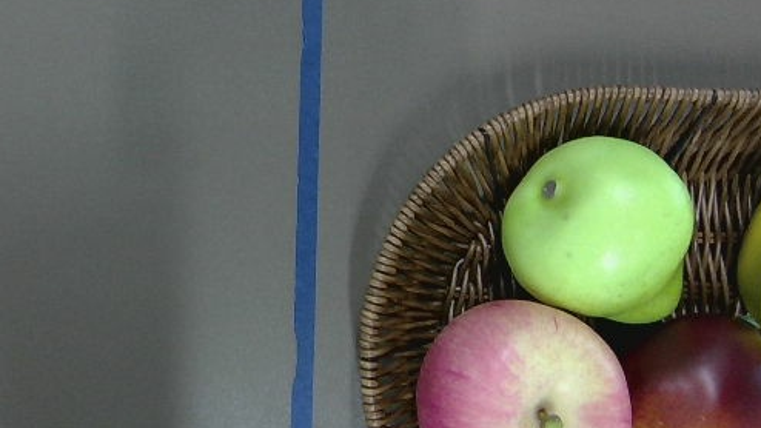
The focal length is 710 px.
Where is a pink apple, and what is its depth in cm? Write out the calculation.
Pixel: (526, 405)
Edges: (416, 403), (630, 403)
Apparent span = 630 − 416 = 214 px
True span ≈ 8.1 cm
Depth = focal length × true span / apparent span = 710 × 8.1 / 214 = 26.9 cm
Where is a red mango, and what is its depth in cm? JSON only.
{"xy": [700, 416], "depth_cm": 27.8}
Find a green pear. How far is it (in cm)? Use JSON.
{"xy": [600, 224], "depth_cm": 28.0}
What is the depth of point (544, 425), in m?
0.266
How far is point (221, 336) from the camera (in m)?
0.339
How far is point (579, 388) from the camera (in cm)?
26.8
